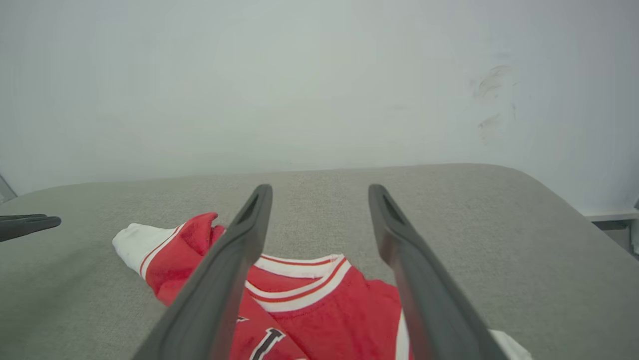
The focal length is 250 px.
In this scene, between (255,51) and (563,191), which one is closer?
(255,51)

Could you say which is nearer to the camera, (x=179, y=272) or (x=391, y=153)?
(x=179, y=272)

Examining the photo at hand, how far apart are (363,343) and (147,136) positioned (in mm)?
691

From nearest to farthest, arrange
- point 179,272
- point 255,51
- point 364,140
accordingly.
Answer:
point 179,272 → point 255,51 → point 364,140

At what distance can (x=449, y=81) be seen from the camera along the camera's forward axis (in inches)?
20.55

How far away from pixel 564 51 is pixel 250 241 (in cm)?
73.0

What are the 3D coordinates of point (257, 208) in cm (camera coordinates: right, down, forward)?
(-2.3, 1.2, 9.2)

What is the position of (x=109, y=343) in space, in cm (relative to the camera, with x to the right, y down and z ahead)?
(-19.3, 15.3, 21.2)

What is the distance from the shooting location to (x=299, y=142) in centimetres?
61.0

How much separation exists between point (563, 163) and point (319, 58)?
670mm

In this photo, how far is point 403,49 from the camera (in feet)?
1.63

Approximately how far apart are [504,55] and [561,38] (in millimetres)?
119

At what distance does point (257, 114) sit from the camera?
57.9 cm

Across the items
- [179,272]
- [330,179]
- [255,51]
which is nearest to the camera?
[179,272]

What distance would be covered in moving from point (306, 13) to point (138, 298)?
531mm

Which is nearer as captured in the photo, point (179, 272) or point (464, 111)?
point (179, 272)

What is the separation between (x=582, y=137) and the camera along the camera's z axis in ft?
1.85

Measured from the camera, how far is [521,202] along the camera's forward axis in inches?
13.52

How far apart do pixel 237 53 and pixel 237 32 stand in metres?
0.04

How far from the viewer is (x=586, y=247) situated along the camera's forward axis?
26.7 cm

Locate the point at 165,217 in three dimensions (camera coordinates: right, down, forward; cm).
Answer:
(-23.1, 6.1, 36.4)

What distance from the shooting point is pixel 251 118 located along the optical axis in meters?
0.58

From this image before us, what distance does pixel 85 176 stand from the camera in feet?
2.31
